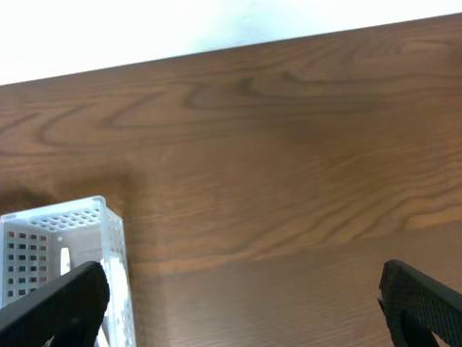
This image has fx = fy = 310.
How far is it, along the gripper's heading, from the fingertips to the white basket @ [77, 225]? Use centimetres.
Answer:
28.9 centimetres
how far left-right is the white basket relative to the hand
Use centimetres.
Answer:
22.4 centimetres left
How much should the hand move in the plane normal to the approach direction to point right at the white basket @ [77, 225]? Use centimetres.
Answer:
22.4 centimetres left, 17.5 centimetres down
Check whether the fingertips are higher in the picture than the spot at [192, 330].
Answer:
yes
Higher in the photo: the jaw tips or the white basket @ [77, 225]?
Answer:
the white basket @ [77, 225]
